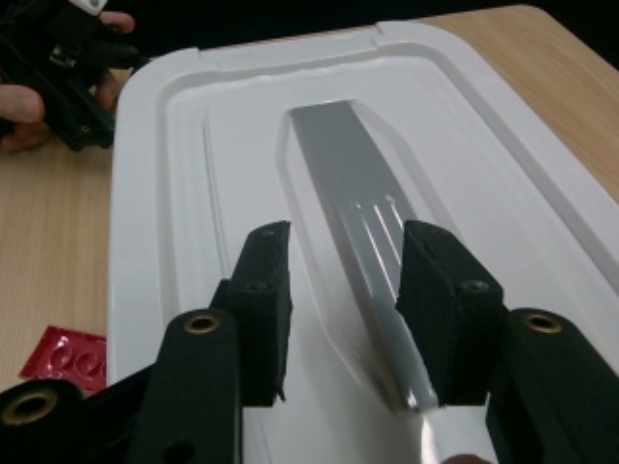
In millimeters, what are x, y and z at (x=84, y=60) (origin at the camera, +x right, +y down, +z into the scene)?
(-169, -129, 315)

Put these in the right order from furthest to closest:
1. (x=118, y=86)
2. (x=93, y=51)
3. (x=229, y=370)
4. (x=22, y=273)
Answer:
(x=118, y=86), (x=93, y=51), (x=22, y=273), (x=229, y=370)

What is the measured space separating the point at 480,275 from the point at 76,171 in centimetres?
34.4

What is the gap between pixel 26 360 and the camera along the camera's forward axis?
0.810 feet

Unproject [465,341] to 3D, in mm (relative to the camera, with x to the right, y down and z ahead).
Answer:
(28, 19, 74)

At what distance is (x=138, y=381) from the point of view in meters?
0.065

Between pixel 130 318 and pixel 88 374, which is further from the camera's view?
pixel 88 374

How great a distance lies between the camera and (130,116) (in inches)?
7.94

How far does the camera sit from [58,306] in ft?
0.875

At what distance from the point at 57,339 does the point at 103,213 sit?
0.101m

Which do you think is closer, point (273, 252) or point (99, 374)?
point (273, 252)

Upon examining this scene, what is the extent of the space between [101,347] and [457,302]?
0.228m

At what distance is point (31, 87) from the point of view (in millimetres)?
277

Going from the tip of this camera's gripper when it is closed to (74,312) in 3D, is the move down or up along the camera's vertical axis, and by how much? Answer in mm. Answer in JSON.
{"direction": "down", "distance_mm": 44}

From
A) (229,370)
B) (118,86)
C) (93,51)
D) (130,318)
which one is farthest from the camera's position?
(118,86)

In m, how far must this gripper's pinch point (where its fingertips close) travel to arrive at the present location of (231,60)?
0.163

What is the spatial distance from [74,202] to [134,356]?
0.806 feet

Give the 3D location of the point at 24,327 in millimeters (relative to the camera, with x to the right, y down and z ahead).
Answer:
(-176, 59, 259)

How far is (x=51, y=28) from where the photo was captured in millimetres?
269

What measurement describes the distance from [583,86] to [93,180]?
44.8 centimetres

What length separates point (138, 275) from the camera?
144 millimetres

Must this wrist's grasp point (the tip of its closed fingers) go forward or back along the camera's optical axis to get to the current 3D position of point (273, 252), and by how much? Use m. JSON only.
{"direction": "back", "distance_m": 0.025}

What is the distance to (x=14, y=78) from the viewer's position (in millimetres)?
276

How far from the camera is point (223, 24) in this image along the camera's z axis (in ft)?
1.641

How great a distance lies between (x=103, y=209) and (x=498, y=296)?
1.002 feet

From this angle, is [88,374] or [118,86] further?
[118,86]

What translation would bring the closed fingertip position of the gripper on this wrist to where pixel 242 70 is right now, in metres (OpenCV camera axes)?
(-0.046, -0.094, 0.115)
